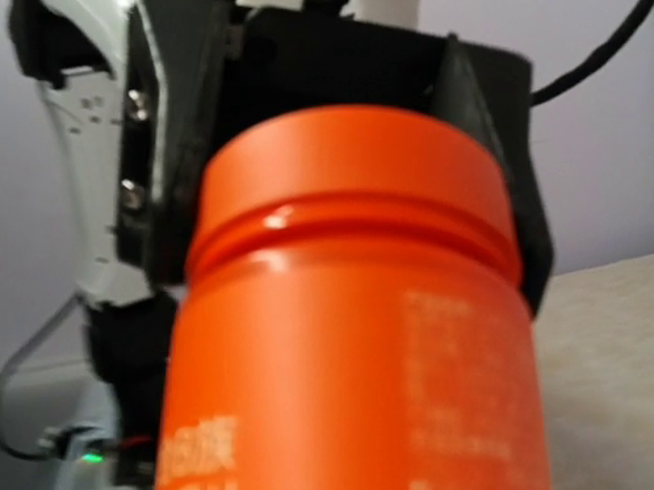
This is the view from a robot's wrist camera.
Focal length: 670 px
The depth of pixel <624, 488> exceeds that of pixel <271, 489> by 38.7 centimetres.
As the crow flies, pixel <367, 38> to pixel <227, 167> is 8.2 centimetres.
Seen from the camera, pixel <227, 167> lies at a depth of 9.2 centimetres.
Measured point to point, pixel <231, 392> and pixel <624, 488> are 47.1 centimetres apart.
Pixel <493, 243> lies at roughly 8.6 centimetres from the camera.
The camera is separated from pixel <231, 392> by 7.0 centimetres.
